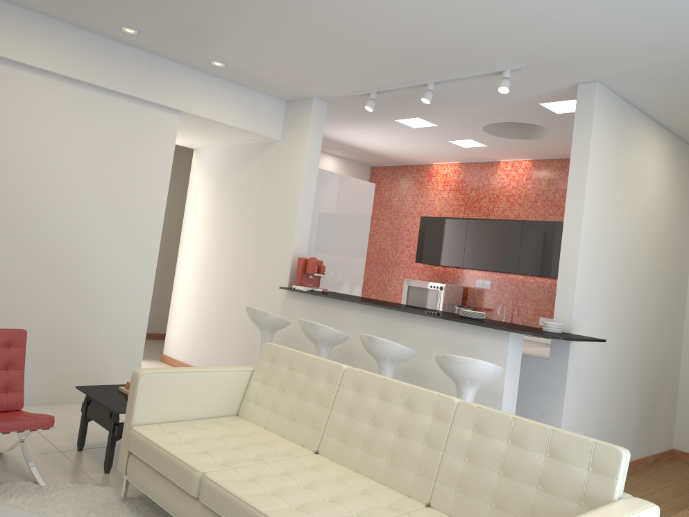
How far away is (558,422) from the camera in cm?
473

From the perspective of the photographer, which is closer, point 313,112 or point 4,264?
point 4,264

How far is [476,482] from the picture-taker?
9.07ft

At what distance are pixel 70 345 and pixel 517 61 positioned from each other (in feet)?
14.4

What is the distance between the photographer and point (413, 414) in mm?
3118

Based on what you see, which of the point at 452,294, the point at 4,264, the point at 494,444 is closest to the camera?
the point at 494,444

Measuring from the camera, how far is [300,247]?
6.31m

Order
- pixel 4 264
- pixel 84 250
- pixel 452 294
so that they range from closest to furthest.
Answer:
pixel 4 264
pixel 84 250
pixel 452 294

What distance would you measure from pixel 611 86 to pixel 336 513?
3.93m

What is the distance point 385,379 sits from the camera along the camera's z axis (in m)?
3.32

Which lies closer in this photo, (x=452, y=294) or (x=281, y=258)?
(x=281, y=258)

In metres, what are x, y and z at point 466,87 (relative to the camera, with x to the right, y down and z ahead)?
(1.08, -1.51, 5.35)

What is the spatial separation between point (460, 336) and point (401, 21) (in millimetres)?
2331

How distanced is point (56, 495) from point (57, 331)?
207 centimetres

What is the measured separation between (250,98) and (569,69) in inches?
125

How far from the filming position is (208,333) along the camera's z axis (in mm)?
7199

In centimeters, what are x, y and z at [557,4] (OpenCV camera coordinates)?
(127, -151, 358)

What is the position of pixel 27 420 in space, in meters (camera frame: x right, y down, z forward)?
(-1.78, 0.91, 3.51)

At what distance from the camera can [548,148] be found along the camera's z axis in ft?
23.7

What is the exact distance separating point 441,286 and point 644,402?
2924 mm

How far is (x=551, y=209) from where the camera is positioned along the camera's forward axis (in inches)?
300

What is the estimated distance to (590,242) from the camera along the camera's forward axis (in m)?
4.85

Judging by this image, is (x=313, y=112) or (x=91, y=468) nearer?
(x=91, y=468)
